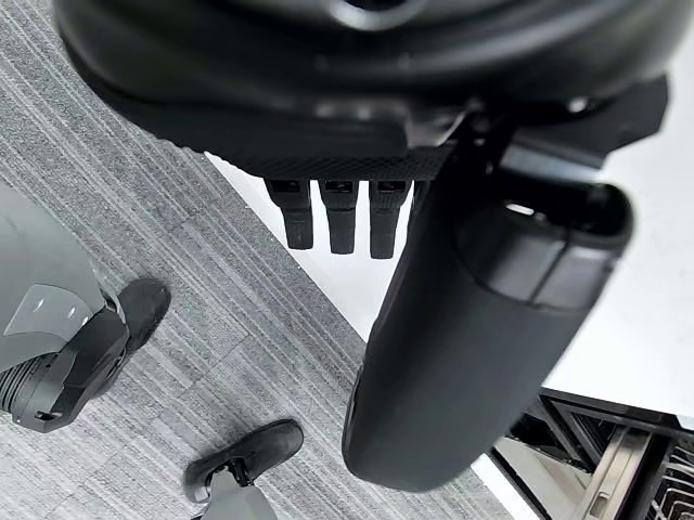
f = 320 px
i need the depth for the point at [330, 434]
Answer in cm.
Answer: Its depth is about 62.0 cm.
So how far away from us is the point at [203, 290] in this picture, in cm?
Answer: Looks like 55.1 cm.
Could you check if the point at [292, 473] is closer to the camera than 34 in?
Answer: Yes
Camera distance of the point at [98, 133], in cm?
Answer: Its depth is about 50.7 cm.
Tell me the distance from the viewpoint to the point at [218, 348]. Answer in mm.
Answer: 556 mm from the camera.
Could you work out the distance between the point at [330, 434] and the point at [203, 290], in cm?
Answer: Just about 35.5 cm.
